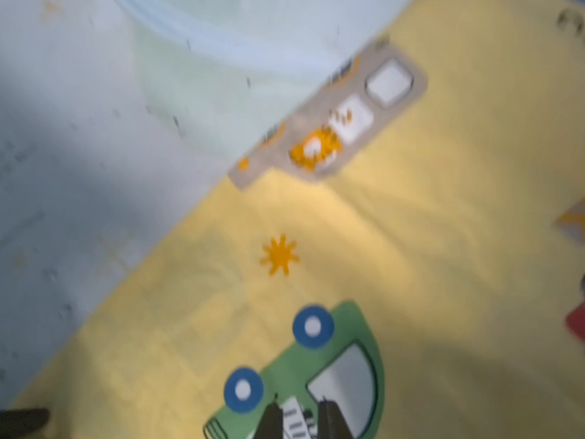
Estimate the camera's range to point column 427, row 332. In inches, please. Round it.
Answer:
Estimated at 5 in.
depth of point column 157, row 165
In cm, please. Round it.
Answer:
Point column 157, row 165 sits about 19 cm away.
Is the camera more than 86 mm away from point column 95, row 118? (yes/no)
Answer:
Yes.
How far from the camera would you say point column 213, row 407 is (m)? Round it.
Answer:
Looks like 0.14 m.
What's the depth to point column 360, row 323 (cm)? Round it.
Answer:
Around 14 cm.
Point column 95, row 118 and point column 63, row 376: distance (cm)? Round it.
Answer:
15 cm
